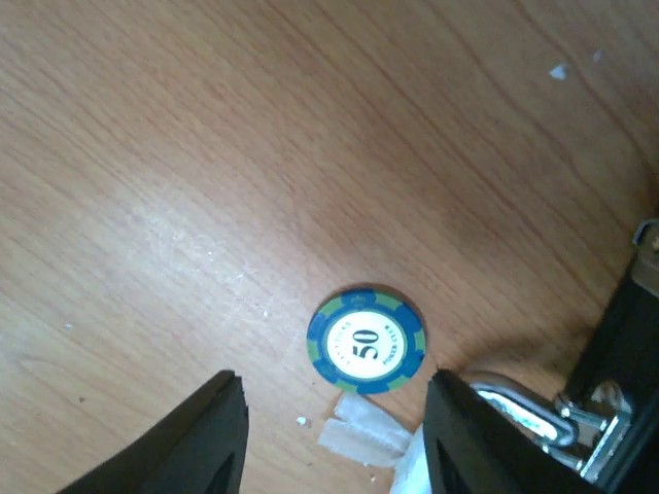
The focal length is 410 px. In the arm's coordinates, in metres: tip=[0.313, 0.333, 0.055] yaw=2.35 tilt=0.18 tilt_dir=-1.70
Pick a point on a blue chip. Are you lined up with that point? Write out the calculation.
Blue chip: at (365, 334)
Spot straight below the gripper: (348, 314)
Gap right in the picture ≈ 0.006 m
Gap up in the picture ≈ -0.007 m
Picture right, in the arm's axes = (cos(yaw), sin(yaw)) = (cos(2.35), sin(2.35)) = (-0.703, 0.711)
Picture up, in the arm's axes = (-sin(yaw), cos(yaw)) = (-0.711, -0.703)
Move = gap right · picture right + gap up · picture up = 0.006 · (-0.703, 0.711) + (-0.007) · (-0.711, -0.703) = (0.001, 0.009) m
Target = tip + move = (0.313, 0.333) + (0.001, 0.009) = (0.314, 0.342) m
Distance to move = √(0.001² + 0.009²) = 0.009 m
Lined up (within 0.02 m)? 0.009 < 0.02, so yes
